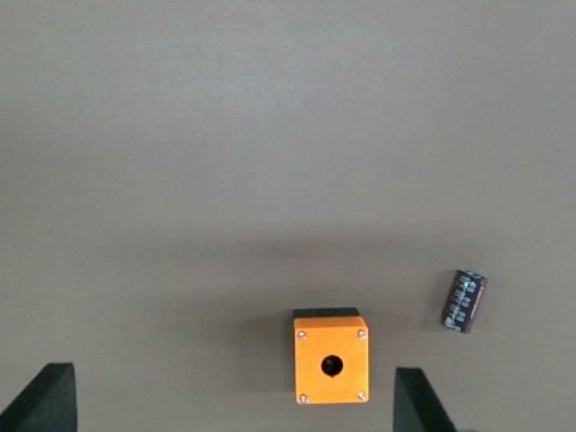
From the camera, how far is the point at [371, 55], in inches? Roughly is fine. 22
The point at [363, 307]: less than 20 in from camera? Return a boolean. false
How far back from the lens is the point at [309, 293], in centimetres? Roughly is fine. 60
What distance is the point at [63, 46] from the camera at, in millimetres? 552
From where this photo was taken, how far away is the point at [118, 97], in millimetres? 561
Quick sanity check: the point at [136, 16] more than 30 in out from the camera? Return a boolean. false
